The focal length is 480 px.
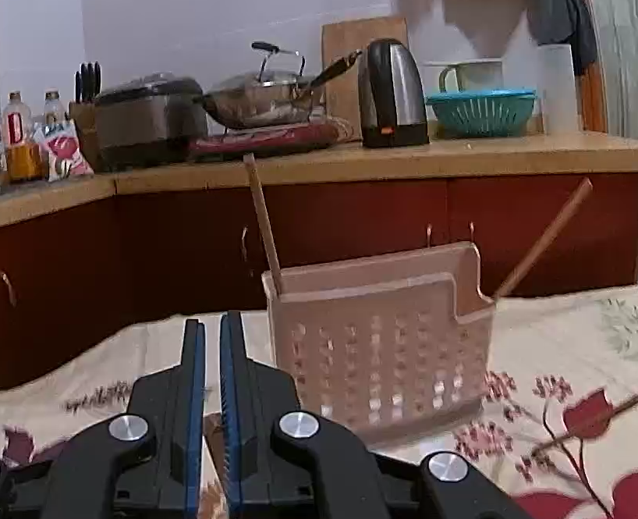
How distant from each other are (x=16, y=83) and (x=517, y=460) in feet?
5.40

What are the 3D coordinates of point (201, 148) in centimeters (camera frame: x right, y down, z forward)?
(-26.6, -25.4, 105.3)

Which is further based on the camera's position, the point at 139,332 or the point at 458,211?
the point at 458,211

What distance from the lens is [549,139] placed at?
0.93m

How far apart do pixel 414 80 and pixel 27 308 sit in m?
0.90

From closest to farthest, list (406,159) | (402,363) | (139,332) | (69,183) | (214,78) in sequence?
(402,363), (139,332), (406,159), (69,183), (214,78)

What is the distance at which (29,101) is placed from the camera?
1169mm

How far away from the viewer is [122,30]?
4.907 ft

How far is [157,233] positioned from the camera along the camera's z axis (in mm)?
1017

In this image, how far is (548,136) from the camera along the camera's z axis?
0.97m

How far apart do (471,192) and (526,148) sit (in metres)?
0.13

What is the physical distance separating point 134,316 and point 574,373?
38.27 inches

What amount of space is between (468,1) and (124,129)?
1.02 m

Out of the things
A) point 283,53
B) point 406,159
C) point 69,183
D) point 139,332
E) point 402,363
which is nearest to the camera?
point 402,363

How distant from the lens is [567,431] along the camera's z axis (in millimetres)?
362

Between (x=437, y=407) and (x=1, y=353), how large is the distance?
73.2cm

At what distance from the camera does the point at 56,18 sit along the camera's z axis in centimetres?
140.2

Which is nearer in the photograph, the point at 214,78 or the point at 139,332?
the point at 139,332

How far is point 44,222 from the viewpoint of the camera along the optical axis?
816 millimetres

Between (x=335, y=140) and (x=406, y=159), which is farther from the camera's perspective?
(x=335, y=140)

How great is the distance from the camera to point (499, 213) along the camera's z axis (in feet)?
2.60

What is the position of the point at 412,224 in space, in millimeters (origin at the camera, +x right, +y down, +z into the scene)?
(166, -59, 834)

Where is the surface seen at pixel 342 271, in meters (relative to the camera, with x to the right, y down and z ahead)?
(0.019, 0.010, 0.393)
